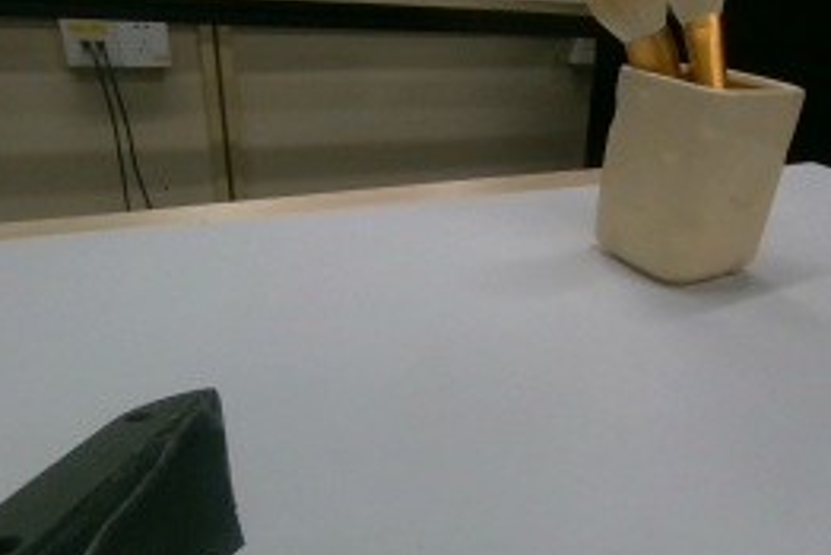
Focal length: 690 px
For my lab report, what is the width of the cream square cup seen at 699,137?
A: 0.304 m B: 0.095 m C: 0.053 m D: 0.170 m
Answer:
B
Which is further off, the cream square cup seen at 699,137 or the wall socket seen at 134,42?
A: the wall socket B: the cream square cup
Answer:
A
